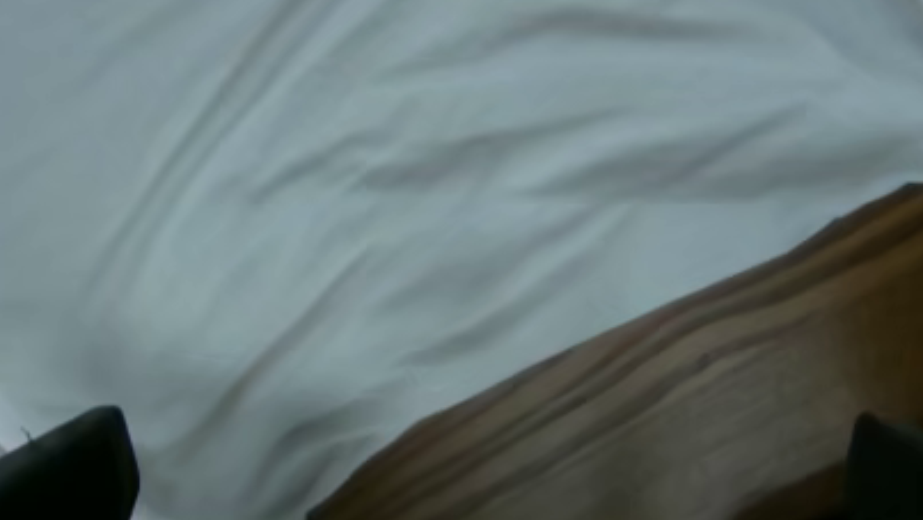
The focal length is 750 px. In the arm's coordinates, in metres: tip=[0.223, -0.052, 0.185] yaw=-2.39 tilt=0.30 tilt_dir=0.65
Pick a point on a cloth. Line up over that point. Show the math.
Cloth: pixel (326, 72)
Going straight down, the gripper lands at: (669, 68)
Gap right in the picture ≈ -0.143 m
Gap up in the picture ≈ -0.014 m
Picture right, in the arm's axes = (cos(yaw), sin(yaw)) = (cos(-2.39), sin(-2.39)) = (-0.731, -0.683)
Picture up, in the arm's axes = (-sin(yaw), cos(yaw)) = (0.683, -0.731)
Move = gap right * picture right + gap up * picture up = -0.143 * (-0.731, -0.683) + (-0.014) * (0.683, -0.731) = (0.095, 0.108) m
Target = tip + move = (0.223, -0.052) + (0.095, 0.108) = (0.318, 0.056) m
Distance to move = sqrt(0.095^2 + 0.108^2) = 0.144 m
Lined up before the move (within 0.02 m)? 0.144 >= 0.02, so no
